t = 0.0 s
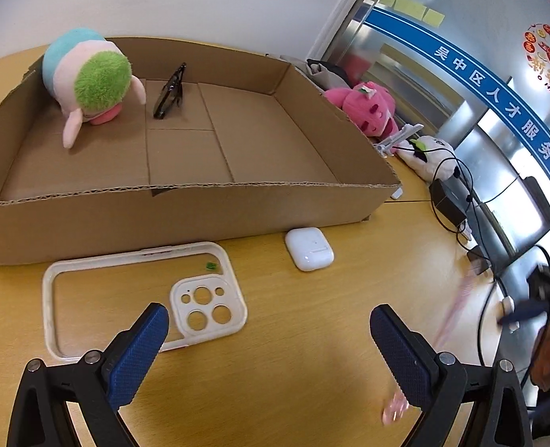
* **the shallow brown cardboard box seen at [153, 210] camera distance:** 124 millimeters
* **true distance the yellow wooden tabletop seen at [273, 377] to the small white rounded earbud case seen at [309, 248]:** 117 millimeters
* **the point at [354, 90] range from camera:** 530 millimeters
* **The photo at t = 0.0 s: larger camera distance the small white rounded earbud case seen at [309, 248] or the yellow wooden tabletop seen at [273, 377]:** the small white rounded earbud case
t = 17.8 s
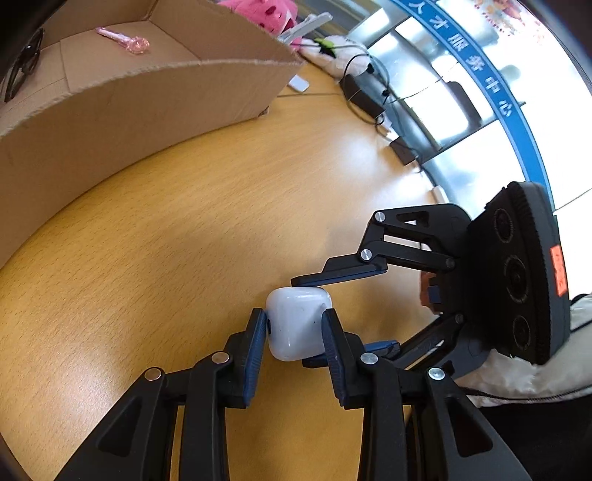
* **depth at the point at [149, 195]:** 134 millimeters
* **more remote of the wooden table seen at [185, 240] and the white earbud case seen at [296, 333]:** the wooden table
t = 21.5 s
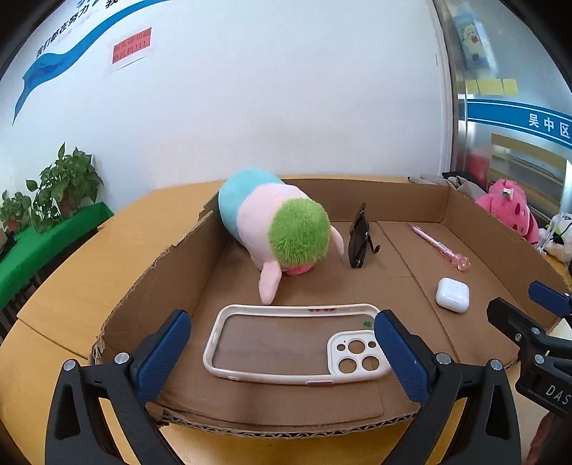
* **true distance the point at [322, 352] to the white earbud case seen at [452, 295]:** 149 millimeters
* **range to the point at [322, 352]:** 165 millimeters
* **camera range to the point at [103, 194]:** 799 millimeters
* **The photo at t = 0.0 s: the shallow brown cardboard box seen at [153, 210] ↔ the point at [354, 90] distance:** 588 millimeters
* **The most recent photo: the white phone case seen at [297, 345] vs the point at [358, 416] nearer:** the point at [358, 416]
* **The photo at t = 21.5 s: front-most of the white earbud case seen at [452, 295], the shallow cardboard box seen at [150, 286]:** the shallow cardboard box
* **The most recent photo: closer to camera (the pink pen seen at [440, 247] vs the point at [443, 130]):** the pink pen seen at [440, 247]
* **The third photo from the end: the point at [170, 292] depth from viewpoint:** 158 millimeters
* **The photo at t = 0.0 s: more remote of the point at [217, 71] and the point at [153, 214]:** the point at [217, 71]
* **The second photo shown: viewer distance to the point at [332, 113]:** 362 millimeters
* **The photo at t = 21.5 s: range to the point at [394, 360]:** 79 millimeters
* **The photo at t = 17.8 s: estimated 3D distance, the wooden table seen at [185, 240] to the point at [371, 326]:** 196 millimeters
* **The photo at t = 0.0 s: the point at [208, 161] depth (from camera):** 255 millimeters
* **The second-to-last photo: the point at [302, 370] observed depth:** 161 millimeters
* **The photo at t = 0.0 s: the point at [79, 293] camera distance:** 124 millimeters
